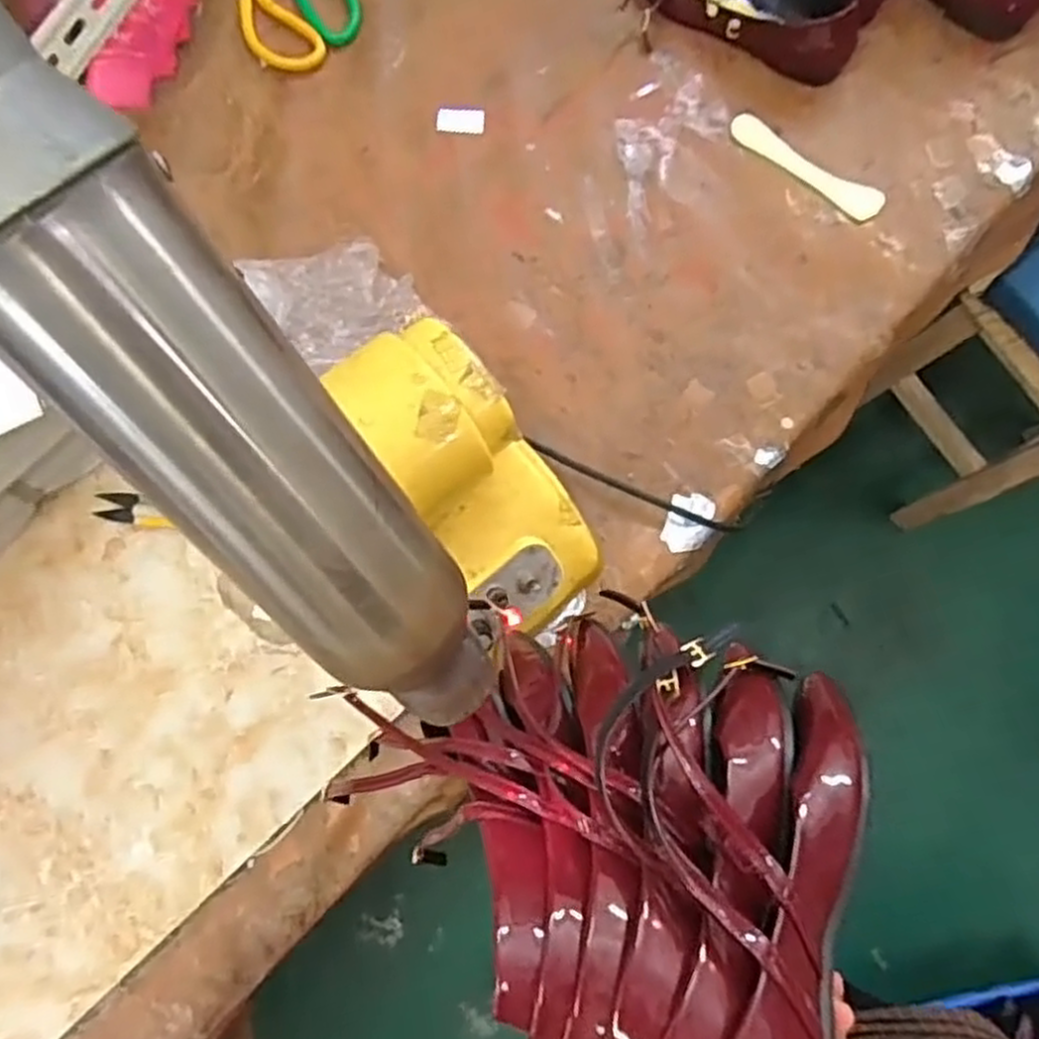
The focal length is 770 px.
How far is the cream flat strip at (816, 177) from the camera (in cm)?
66.6
